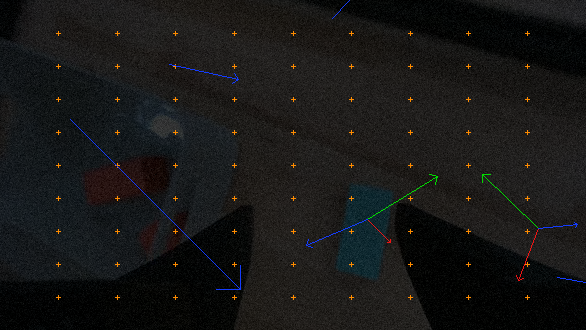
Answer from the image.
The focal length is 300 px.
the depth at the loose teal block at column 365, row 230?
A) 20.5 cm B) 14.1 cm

A)

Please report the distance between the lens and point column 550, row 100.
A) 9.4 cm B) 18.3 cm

B)

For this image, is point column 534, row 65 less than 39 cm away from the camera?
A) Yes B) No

A)

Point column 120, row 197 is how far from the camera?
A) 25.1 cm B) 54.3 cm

A)

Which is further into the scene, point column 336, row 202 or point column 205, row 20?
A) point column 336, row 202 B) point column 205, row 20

B)

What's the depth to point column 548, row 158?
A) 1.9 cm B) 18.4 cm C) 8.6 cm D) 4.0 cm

B)

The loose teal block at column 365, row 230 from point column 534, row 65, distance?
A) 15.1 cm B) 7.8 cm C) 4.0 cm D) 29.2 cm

A)

